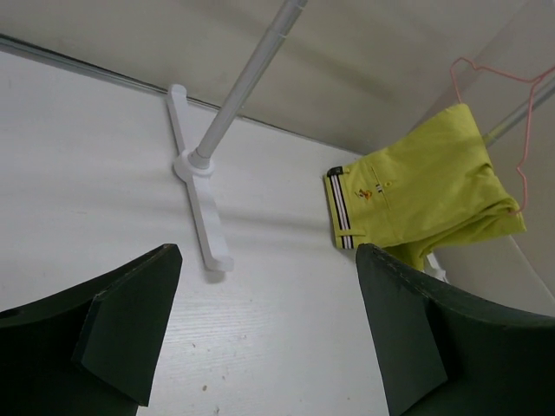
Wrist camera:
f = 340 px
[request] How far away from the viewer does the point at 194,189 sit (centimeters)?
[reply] The camera is 49.5 centimeters from the point at 194,189.
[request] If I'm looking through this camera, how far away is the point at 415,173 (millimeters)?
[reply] It's about 620 millimeters away.
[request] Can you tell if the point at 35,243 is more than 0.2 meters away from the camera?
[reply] yes
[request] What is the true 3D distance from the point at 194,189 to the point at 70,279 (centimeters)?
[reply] They're about 19.9 centimeters apart.
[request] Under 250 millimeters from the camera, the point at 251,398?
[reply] no
